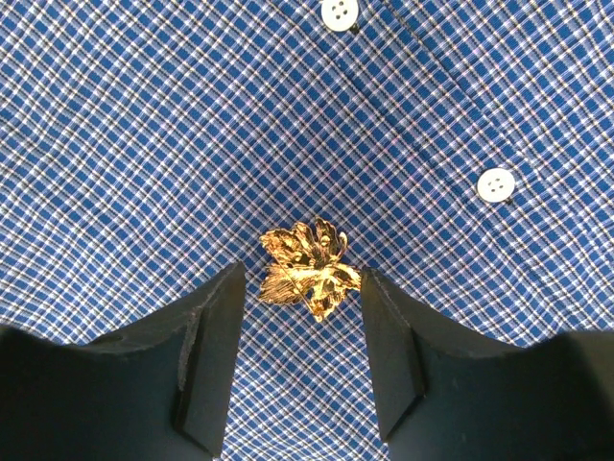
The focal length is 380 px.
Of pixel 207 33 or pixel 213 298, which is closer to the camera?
pixel 213 298

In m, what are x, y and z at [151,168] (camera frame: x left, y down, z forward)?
(0.062, -0.024, 0.148)

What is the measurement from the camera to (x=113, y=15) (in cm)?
13.5

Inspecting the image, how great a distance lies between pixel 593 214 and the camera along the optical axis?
0.14 m

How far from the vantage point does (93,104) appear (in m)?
0.14

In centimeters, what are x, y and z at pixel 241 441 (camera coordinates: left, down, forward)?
(3.2, 10.1, 17.8)

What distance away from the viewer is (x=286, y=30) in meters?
0.13

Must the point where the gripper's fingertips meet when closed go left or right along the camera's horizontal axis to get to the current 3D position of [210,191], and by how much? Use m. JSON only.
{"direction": "left", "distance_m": 0.036}

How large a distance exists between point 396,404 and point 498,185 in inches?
3.76

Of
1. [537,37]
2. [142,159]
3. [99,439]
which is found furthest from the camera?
[142,159]

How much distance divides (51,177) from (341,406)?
0.16 m

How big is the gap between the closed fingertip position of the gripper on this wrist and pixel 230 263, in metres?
0.03

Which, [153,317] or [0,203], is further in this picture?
[0,203]

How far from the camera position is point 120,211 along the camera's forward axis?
0.504 feet

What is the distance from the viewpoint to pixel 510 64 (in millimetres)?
129

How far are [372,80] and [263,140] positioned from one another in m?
0.05

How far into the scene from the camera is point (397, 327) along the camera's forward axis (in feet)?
0.28

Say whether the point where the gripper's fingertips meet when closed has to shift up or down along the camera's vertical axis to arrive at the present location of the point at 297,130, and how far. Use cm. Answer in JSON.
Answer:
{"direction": "up", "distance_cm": 5.5}

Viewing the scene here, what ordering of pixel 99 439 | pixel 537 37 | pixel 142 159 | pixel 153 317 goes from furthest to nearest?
pixel 142 159, pixel 537 37, pixel 153 317, pixel 99 439

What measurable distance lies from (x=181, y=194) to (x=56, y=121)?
0.06 metres

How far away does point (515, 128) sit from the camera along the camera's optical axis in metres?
0.13

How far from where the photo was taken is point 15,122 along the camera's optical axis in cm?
14.6

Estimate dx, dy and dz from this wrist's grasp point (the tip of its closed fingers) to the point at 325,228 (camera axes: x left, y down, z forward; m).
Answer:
(-0.010, -0.019, -0.001)

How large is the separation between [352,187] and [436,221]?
3.5 centimetres

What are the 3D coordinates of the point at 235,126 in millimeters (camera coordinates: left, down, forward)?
(28, -39, 142)

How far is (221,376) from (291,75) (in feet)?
0.34
